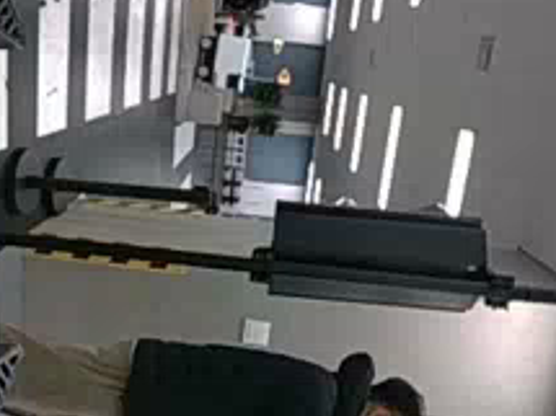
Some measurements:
The camera sees the point at x=11, y=68 at a depth of 2.28 m.
The photo places the point at x=195, y=58 at a depth of 7.46 m.
The depth of the point at x=192, y=401 is 1.59 m.
Looking at the point at x=536, y=184 and the point at x=510, y=32, the camera sits closer to the point at x=536, y=184.
The direct distance between the point at x=252, y=236 and the point at x=11, y=68 works out to 1.46 m.
Seen from the camera, the point at x=231, y=182 lies at a depth of 9.40 m.
